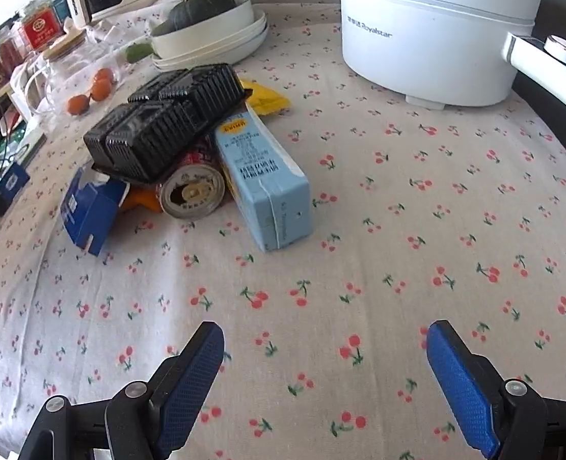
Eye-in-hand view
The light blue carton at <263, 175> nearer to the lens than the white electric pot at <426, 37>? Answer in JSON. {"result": true}
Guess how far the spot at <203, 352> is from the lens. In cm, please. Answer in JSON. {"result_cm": 9.6}
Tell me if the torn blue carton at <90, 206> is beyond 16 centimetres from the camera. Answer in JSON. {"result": true}
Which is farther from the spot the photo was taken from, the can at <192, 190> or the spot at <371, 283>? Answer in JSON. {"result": "can at <192, 190>"}
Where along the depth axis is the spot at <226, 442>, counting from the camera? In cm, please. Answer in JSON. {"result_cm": 13.9}
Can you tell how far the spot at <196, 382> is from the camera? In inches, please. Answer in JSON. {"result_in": 3.4}
